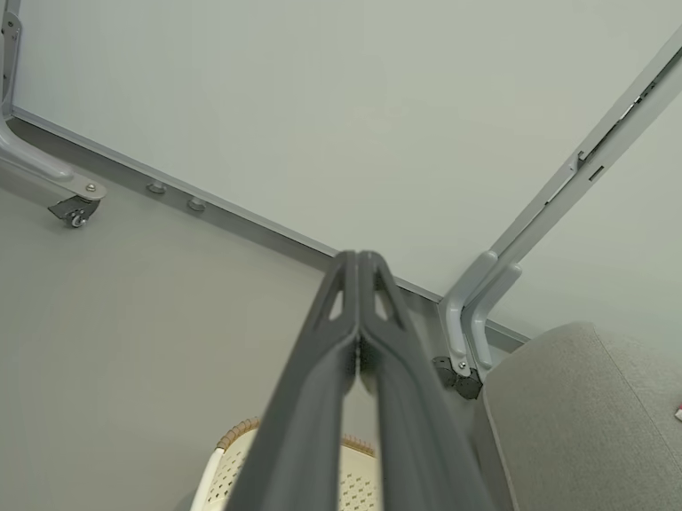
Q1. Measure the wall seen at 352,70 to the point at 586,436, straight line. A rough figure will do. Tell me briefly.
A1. Close to 634 mm.

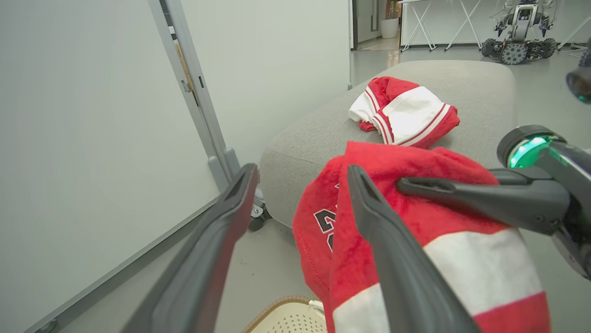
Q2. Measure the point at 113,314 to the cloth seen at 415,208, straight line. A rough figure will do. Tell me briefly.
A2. Close to 828 mm.

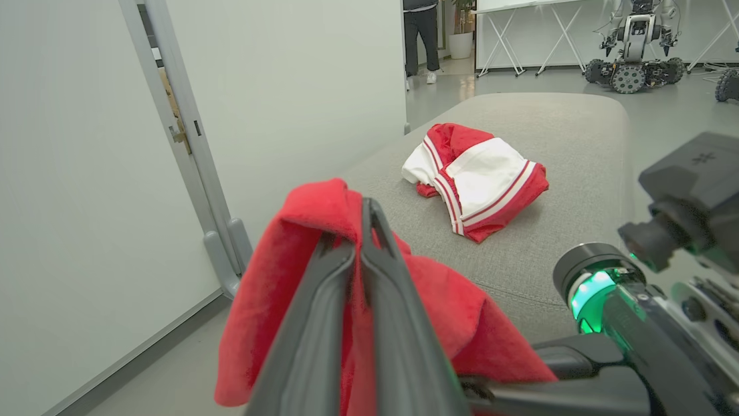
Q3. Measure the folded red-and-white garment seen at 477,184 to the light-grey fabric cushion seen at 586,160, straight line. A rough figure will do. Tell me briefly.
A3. Close to 313 mm.

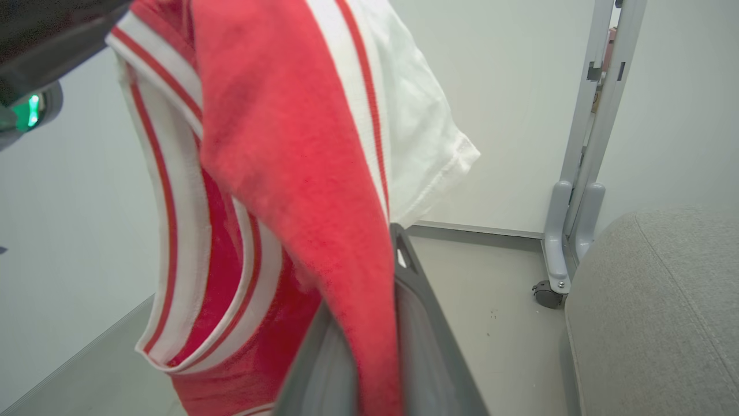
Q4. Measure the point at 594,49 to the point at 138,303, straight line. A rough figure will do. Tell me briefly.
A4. Close to 1182 mm.

